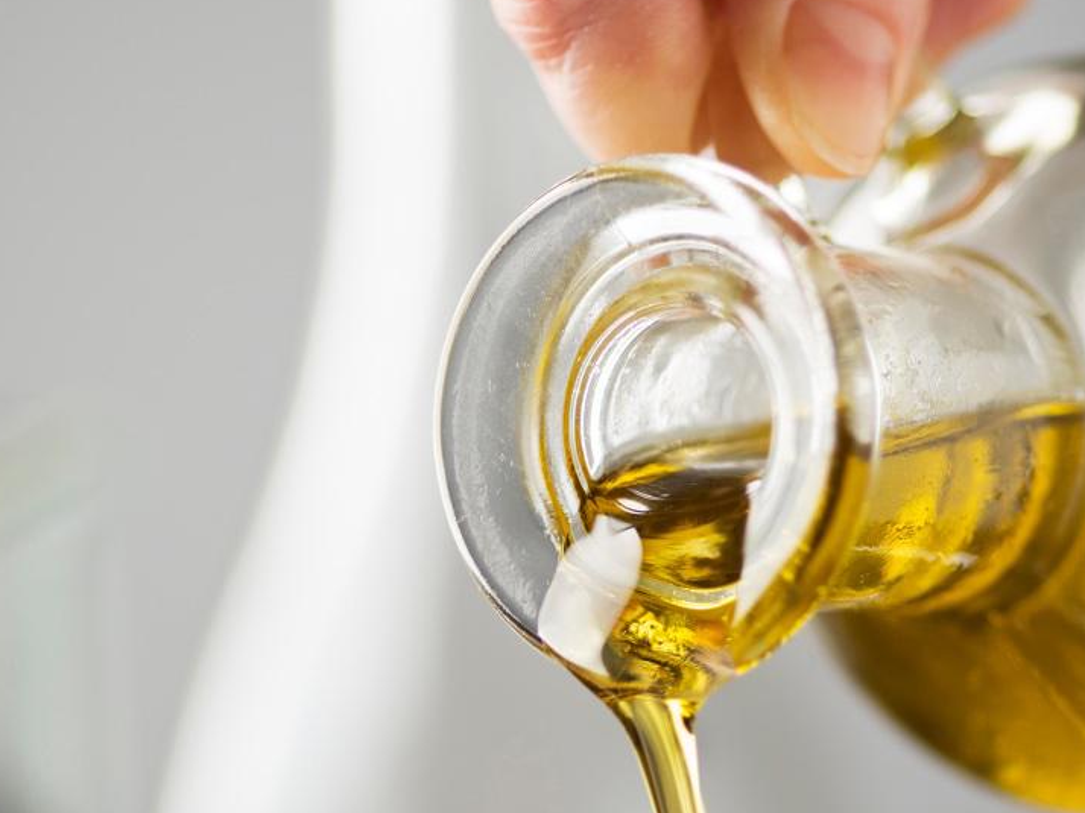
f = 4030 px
Determine the physical width of the bottle neck at pixel (725, 421). (Unit: m)
0.049m.
I'd like to know the distance between the white blurred object at pixel (383, 648) and the bottle neck at pixel (725, 421). (Unit: m)
0.299m.
closer one? the bottle neck at pixel (725, 421) / the white blurred object at pixel (383, 648)
The bottle neck.
